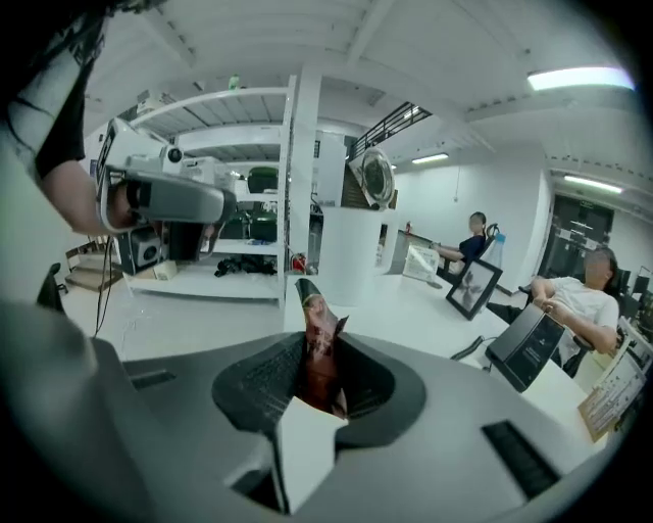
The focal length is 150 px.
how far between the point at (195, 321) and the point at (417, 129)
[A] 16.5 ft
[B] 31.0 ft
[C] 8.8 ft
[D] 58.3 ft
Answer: A
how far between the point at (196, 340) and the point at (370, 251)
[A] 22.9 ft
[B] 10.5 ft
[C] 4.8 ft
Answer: C
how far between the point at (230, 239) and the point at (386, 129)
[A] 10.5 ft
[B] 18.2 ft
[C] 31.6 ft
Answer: B
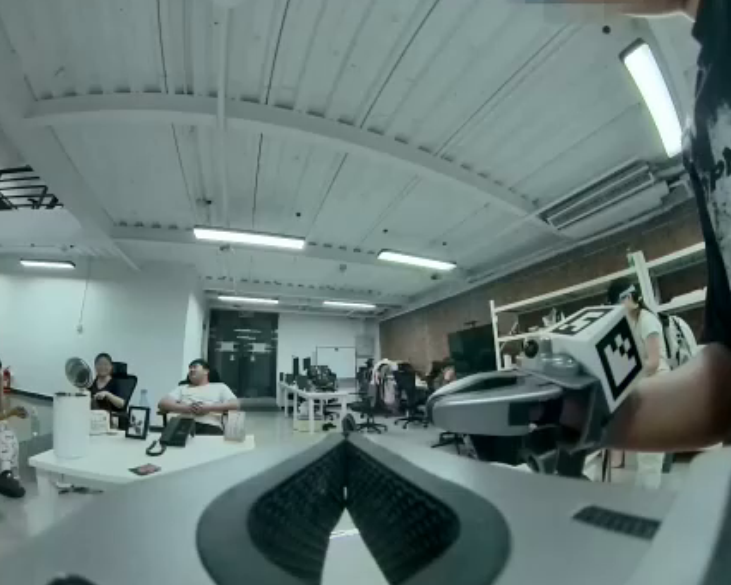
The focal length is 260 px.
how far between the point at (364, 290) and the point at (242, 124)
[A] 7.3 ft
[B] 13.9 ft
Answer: B
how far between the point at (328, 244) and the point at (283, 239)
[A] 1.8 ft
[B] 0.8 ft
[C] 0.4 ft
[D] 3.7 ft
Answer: D
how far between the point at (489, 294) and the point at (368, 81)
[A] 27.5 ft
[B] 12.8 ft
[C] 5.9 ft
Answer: B
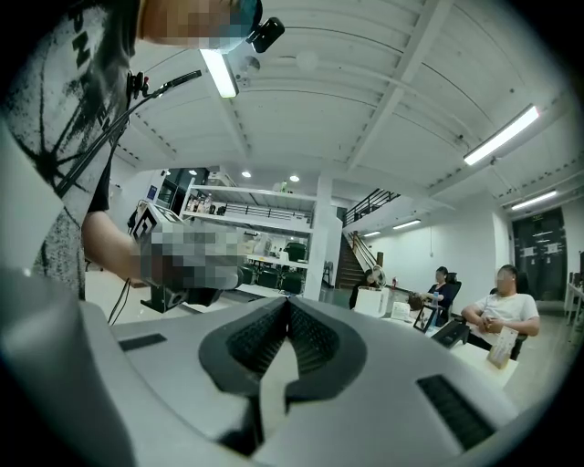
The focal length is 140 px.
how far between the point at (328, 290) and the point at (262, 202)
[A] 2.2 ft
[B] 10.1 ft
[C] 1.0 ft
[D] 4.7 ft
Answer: B
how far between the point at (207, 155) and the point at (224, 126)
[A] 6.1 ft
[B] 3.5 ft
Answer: B
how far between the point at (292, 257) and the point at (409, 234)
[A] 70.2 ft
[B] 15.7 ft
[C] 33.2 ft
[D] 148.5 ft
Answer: B
